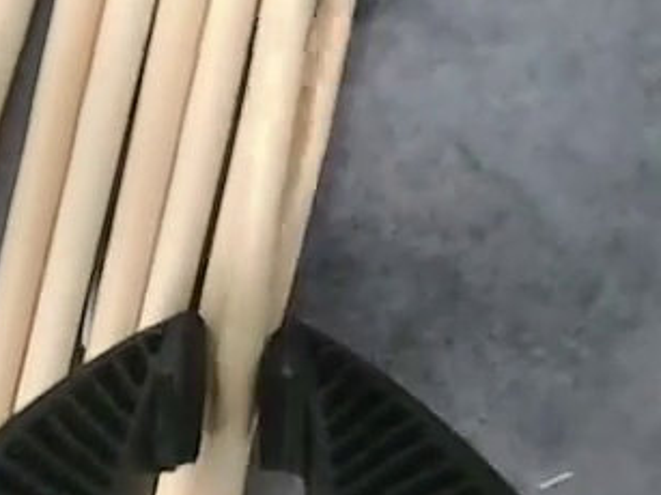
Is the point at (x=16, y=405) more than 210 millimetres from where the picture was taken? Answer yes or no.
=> No.
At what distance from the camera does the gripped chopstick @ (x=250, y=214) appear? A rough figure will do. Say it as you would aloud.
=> One hundred thirteen millimetres.
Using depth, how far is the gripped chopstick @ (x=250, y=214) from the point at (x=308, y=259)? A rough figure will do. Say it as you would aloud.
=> Eleven millimetres.
